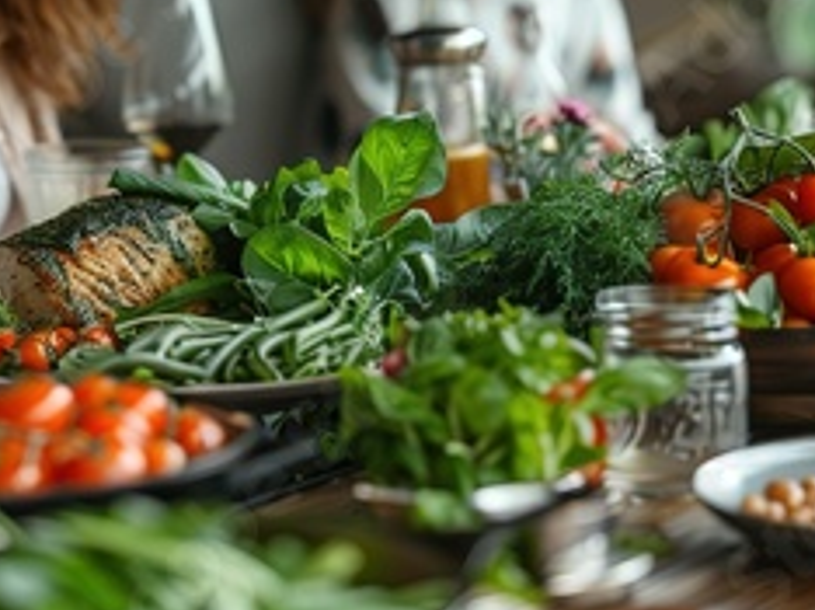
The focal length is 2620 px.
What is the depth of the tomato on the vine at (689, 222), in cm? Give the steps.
Edges: (661, 216), (726, 216)
Actual size: about 5.4 cm
Size in pixels = 726 - 661 = 65 px
Depth = focal length * actual size / size in pixels = 2620 * 5.4 / 65 = 217.7 cm
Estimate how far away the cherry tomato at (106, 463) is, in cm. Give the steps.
Edges: (52, 469), (147, 462)
Actual size: about 5.9 cm
Size in pixels = sqrt((147 - 52)^2 + (469 - 462)^2) = 95 px
Depth = focal length * actual size / size in pixels = 2620 * 5.9 / 95 = 162.7 cm
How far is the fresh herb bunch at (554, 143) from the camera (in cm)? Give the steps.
Edges: (491, 172), (605, 154)
Actual size: about 11.8 cm
Size in pixels = sqrt((605 - 491)^2 + (172 - 154)^2) = 115 px
Depth = focal length * actual size / size in pixels = 2620 * 11.8 / 115 = 268.8 cm
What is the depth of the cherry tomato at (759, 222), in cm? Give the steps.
Edges: (796, 177), (734, 248)
Actual size: about 7.8 cm
Size in pixels = sqrt((796 - 734)^2 + (248 - 177)^2) = 94 px
Depth = focal length * actual size / size in pixels = 2620 * 7.8 / 94 = 217.4 cm
